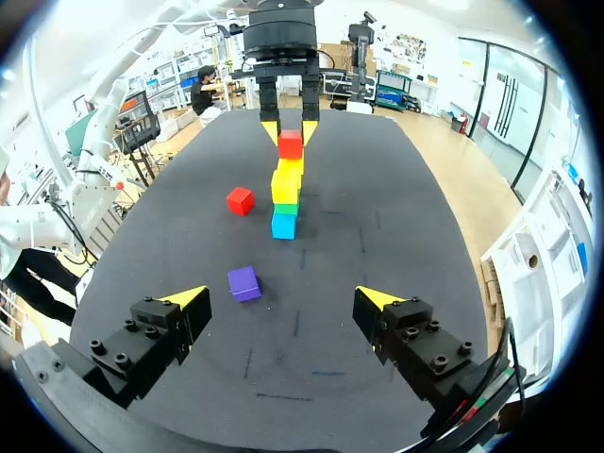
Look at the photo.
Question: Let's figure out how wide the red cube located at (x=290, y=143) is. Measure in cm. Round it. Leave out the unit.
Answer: 3

